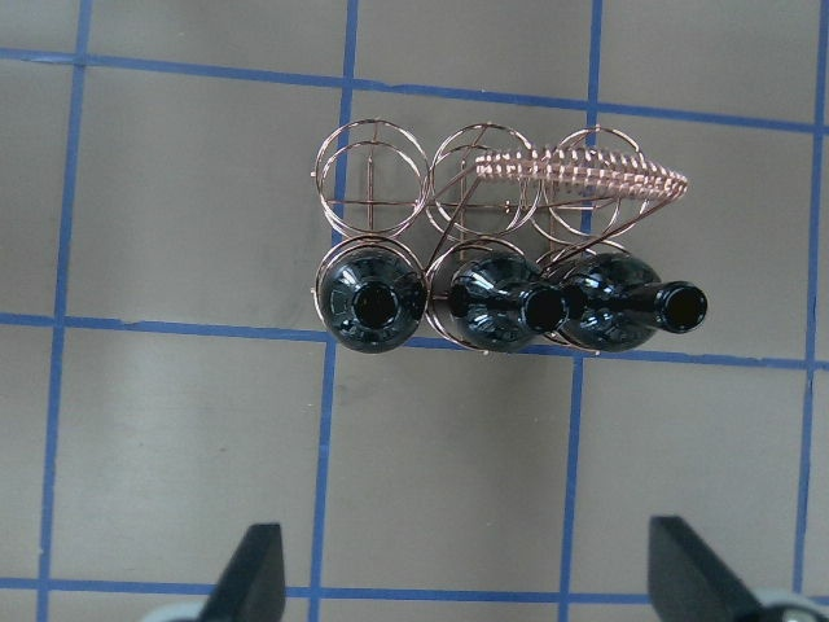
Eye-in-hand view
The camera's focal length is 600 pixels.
Question: gripper has to go left to reach the basket near <582, 171>? (Y/N)
Answer: N

Question: How much more must the gripper move forward for its fingers to be level with the basket near <582, 171> (cm)?
Answer: 9.9 cm

Question: Does the bottles near <499, 305> sit on the left-hand side of the gripper in this picture? (Y/N)
Answer: N

Question: How far ahead of your fingertips is the bottles near <499, 305>, counting only the way the gripper faces (cm)?
Answer: 22.2 cm

